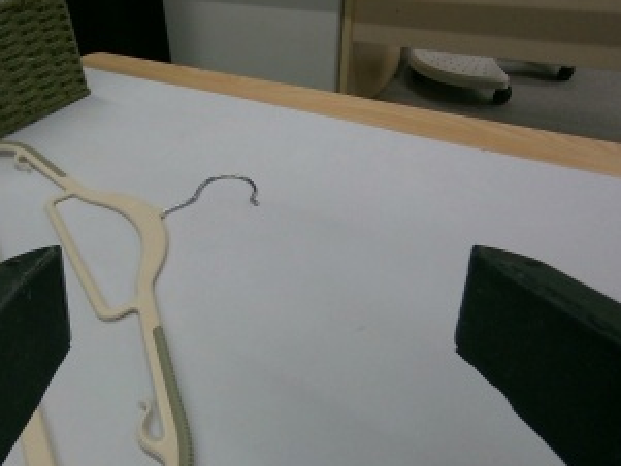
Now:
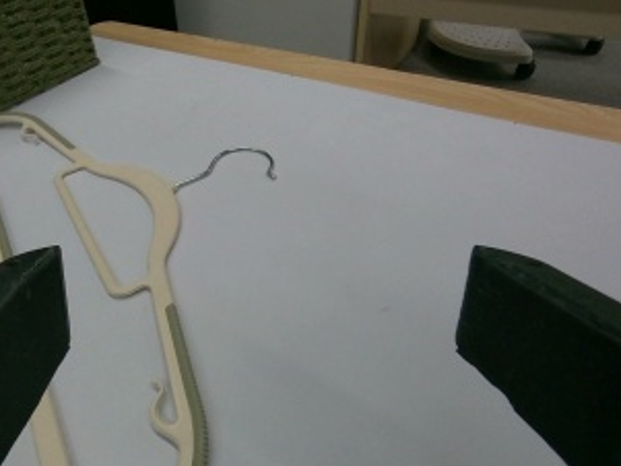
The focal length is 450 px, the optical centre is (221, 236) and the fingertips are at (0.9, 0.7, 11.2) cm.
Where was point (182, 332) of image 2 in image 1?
[169, 352]
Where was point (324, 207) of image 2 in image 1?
[305, 231]
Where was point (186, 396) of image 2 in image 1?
[172, 414]
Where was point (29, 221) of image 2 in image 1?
[21, 247]
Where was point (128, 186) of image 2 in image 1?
[118, 213]
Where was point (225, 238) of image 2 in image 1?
[211, 261]
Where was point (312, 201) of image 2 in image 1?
[293, 225]
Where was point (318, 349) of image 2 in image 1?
[302, 366]
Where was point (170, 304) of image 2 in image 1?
[157, 326]
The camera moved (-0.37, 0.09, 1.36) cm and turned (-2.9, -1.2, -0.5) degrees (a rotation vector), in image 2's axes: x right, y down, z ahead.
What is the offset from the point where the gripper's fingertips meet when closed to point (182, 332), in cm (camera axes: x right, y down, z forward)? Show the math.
Same point in image 1: (169, 352)
Lens distortion: small
Without the rotation = (169, 352) rotated by (2.9, 1.2, 0.5) degrees = (178, 327)
Shift in y = 327 - 332 = -5 px, too small to triangulate
Estimated depth ~ 23.8 cm
Right of the camera = (x - centre x) * depth / focal length = (182 - 221) * 23.8 / 450 = -2.1 cm
Down from the camera = (y - centre y) * depth / focal length = (332 - 236) * 23.8 / 450 = 5.1 cm
From the fingertips = (right, down, depth) - fingertips = (-2.1, 5.1, 23.8) - (0.9, 0.7, 11.2) = (-3.0, 4.4, 12.6) cm
Between the fingers? no
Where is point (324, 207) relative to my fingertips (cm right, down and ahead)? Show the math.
Same point in image 1: (305, 231)
Lens distortion: small
Without the rotation = (305, 231) rotated by (2.9, 1.2, 0.5) degrees = (315, 209)
Shift in x = 315 - 324 = -9 px, too small to triangulate
Estimated depth ~ 29.8 cm
Right of the camera = (x - centre x) * depth / focal length = (324 - 221) * 29.8 / 450 = 6.8 cm
Down from the camera = (y - centre y) * depth / focal length = (207 - 236) * 29.8 / 450 = -1.9 cm
From the fingertips = (right, down, depth) - fingertips = (6.8, -1.9, 29.8) - (0.9, 0.7, 11.2) = (5.9, -2.6, 18.6) cm
Between the fingers? no
